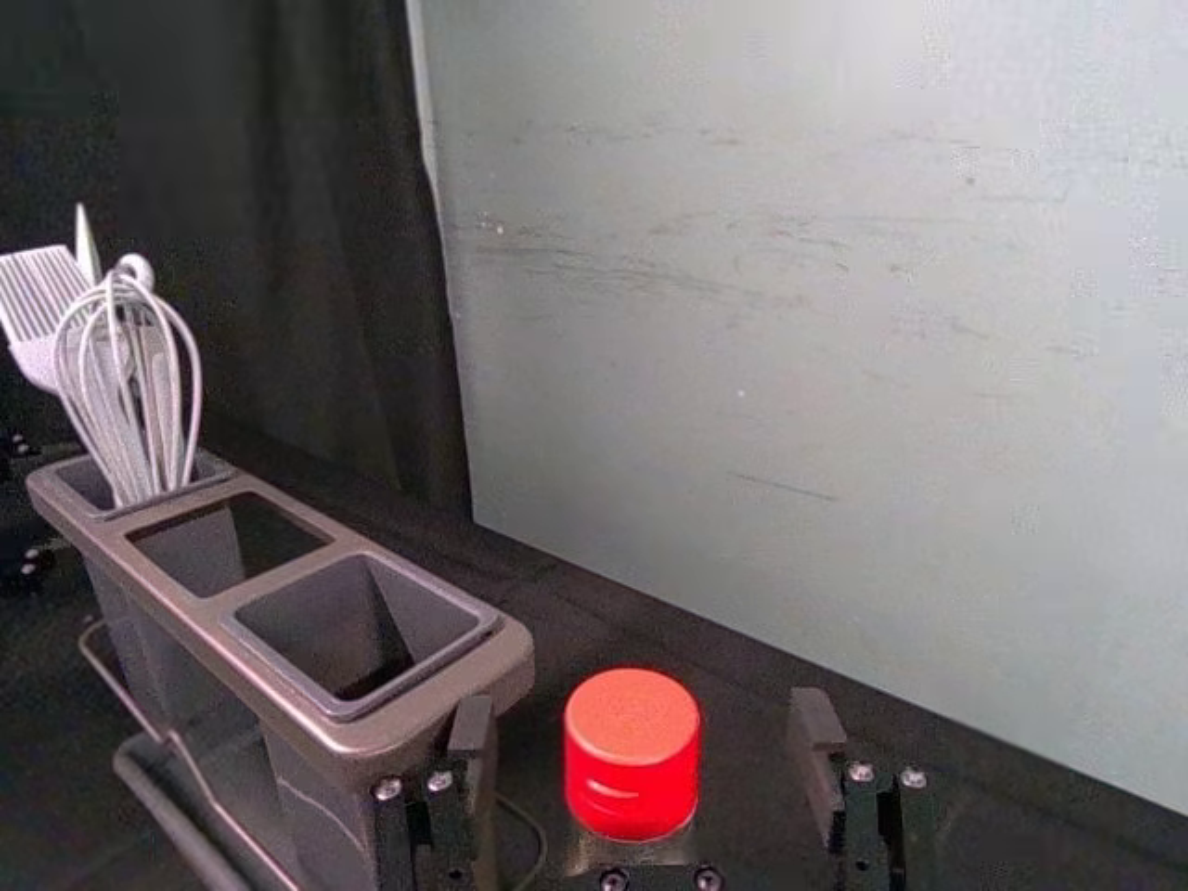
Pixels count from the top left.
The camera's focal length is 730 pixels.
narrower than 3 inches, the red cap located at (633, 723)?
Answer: Yes
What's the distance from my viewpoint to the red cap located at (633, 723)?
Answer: The red cap located at (633, 723) sits 0.152 metres from the camera.
